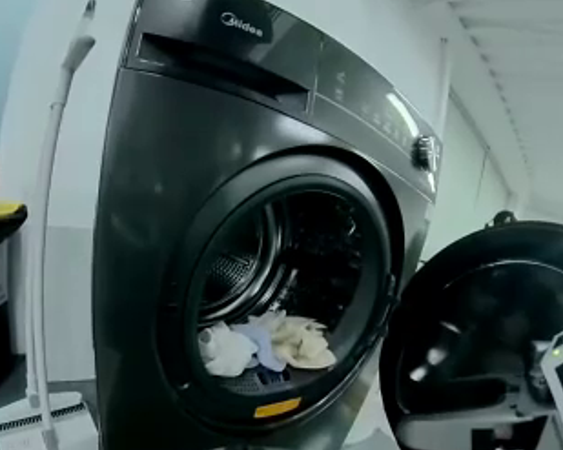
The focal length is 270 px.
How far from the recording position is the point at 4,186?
24.34 inches

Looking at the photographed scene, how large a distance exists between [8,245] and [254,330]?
0.808m

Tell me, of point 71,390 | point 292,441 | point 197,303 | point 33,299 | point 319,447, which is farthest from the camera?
point 71,390

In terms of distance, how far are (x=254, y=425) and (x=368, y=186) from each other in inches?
17.01

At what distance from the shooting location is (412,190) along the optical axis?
49.3 cm

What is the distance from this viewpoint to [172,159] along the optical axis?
25.6 cm

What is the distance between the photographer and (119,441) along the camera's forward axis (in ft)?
0.786

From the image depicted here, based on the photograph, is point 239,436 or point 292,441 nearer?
point 239,436

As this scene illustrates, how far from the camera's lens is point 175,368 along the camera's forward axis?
0.289m

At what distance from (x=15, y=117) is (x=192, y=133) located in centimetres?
83.5

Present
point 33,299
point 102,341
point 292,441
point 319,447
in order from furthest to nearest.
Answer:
point 319,447 → point 292,441 → point 33,299 → point 102,341

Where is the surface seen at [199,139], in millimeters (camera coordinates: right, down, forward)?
(-77, -86, 267)

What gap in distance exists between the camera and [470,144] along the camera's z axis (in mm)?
2892

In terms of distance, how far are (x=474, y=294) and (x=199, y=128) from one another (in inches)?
17.08

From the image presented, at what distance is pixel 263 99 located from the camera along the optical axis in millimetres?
298

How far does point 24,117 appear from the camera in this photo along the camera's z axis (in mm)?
646

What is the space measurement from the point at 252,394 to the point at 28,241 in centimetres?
81.9

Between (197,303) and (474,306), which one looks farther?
(474,306)

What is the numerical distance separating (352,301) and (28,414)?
78.3 cm

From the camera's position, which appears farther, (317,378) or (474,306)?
(317,378)

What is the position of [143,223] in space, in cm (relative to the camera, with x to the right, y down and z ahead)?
(-13.1, -0.7, 24.7)

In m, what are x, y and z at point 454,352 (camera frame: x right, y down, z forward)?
(0.283, 0.183, 0.376)

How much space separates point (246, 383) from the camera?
392mm
